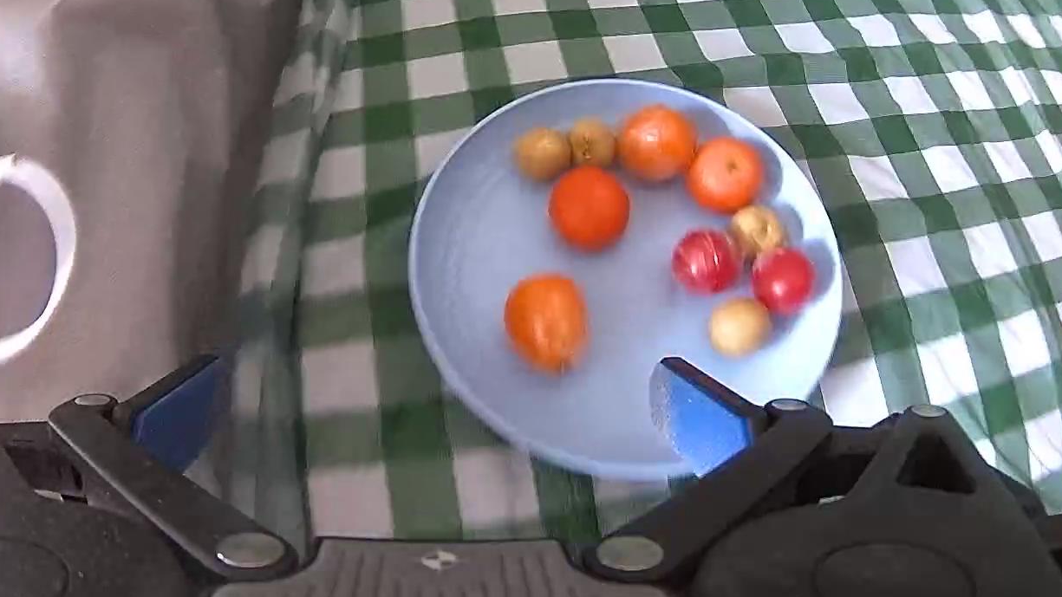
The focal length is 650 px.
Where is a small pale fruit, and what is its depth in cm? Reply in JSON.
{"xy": [542, 154], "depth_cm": 30.0}
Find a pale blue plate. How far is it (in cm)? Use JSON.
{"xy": [479, 236], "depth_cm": 29.1}
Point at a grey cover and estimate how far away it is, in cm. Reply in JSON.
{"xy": [108, 9], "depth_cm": 22.7}
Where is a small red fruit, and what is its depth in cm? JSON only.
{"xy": [706, 263], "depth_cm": 25.6}
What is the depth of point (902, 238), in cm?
27.3
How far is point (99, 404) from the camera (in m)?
0.09
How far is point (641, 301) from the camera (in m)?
0.27
